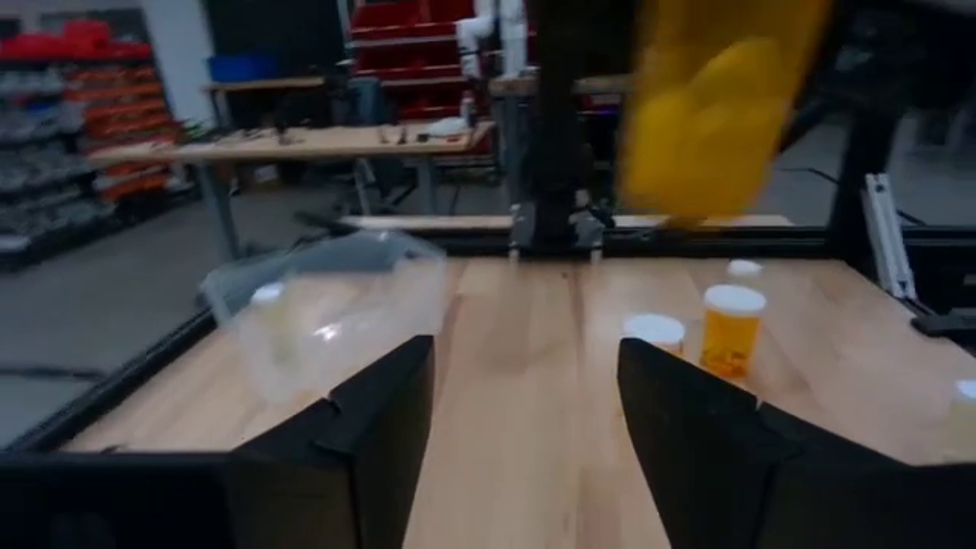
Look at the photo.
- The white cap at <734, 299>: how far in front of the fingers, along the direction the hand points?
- The white cap at <734, 299>: 27.6 centimeters.
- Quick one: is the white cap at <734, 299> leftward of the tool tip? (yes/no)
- no
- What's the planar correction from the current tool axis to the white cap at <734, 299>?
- Move the gripper 18.7 centimeters to the right and 9.7 centimeters down.
